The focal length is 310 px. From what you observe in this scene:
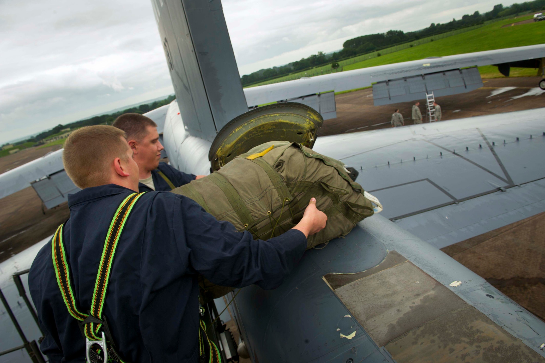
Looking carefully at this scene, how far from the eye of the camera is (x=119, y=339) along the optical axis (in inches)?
62.6

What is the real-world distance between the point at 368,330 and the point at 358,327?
74 mm

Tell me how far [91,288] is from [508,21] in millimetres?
54696

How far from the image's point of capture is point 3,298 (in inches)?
105

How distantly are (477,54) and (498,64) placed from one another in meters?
1.08

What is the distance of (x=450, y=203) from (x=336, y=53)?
6506 centimetres

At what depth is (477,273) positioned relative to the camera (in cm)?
611

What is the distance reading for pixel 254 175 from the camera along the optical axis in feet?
7.18

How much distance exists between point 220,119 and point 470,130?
15.8 feet

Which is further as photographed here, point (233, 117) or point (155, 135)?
point (233, 117)

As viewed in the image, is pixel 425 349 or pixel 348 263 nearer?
pixel 425 349

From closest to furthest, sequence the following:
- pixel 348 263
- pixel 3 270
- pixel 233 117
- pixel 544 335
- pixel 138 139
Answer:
pixel 544 335, pixel 348 263, pixel 138 139, pixel 3 270, pixel 233 117

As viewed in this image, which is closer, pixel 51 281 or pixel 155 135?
pixel 51 281

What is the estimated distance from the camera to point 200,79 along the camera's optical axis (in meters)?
5.09

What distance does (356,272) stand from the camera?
2193 millimetres

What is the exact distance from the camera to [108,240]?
4.99 feet

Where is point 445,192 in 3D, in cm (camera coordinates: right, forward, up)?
(262, 461, -16)

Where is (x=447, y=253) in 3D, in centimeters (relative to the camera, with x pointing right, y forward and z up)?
(399, 698, -164)

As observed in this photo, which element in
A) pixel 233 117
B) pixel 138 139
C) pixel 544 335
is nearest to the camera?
pixel 544 335

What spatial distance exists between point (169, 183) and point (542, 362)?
3.38 meters

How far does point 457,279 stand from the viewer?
6.50 feet

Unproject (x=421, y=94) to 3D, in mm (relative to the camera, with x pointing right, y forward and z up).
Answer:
(6385, 13055, 3725)

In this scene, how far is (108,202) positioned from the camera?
1638mm
